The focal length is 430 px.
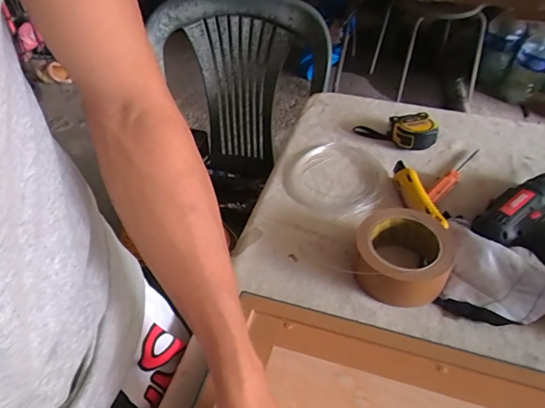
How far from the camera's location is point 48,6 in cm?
23.5

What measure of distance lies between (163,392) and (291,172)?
36.3 centimetres

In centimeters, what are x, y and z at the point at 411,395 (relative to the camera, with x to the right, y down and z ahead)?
(12.8, 17.5, 39.1)

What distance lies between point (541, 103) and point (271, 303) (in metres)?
2.415

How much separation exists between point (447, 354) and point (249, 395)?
22.1 cm

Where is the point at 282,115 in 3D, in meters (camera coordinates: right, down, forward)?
(0.056, -0.489, 2.351)

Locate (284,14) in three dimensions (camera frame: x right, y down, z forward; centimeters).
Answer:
(2.9, -44.9, 100.9)

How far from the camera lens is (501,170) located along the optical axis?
2.208 ft

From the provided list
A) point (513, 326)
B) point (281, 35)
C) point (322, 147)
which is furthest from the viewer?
point (281, 35)

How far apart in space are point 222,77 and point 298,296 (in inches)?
31.47

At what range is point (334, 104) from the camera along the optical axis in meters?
0.818

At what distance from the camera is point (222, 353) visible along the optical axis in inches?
12.05

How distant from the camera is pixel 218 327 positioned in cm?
30.6

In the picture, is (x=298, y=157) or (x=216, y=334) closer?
(x=216, y=334)

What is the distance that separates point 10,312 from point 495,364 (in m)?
0.411

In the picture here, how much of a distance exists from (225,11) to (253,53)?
121mm

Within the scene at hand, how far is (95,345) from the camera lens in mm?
330

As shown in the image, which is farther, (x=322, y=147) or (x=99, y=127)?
(x=322, y=147)

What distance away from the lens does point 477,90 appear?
248.1cm

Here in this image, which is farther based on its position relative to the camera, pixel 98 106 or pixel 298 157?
pixel 298 157

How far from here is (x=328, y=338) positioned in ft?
1.425

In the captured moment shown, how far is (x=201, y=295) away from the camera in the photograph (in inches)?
12.08

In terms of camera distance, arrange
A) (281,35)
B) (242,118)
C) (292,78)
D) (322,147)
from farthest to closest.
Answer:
(292,78) > (242,118) > (281,35) > (322,147)
